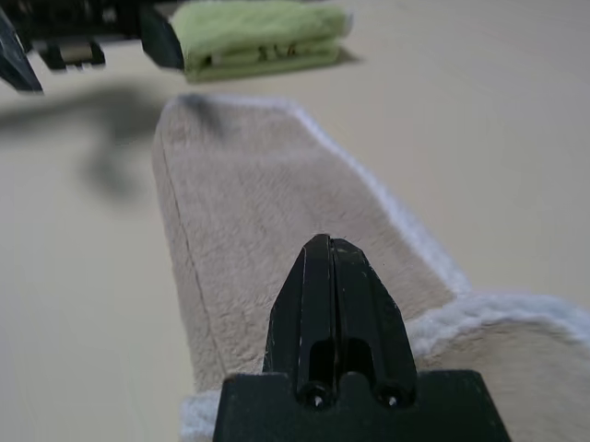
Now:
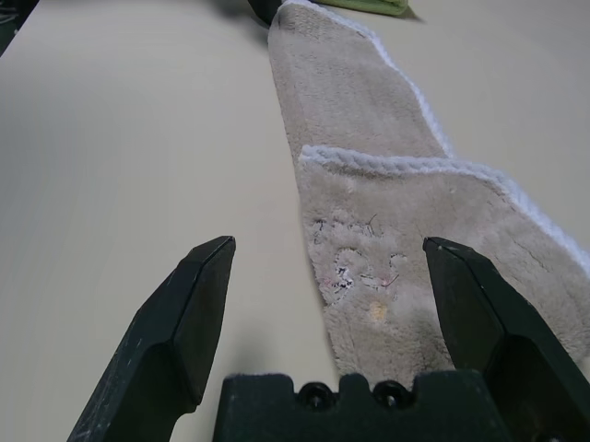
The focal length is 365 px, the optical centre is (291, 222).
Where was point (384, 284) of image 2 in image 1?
out of view
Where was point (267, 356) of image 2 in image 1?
out of view
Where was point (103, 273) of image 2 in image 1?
out of view
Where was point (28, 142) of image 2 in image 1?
out of view
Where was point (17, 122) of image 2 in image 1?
out of view
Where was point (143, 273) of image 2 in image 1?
out of view
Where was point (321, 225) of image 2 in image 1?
out of view
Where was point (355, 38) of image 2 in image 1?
[271, 119]
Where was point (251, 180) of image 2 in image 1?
out of view
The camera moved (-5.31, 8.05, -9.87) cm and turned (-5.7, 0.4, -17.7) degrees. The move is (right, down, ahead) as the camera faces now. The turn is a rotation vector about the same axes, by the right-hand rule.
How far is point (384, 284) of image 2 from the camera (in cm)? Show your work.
Match in image 1: out of view, so can't triangulate
Depth ≈ 18.2 cm
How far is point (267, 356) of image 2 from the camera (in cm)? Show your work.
Match in image 1: out of view, so can't triangulate
Depth ≈ 15.5 cm
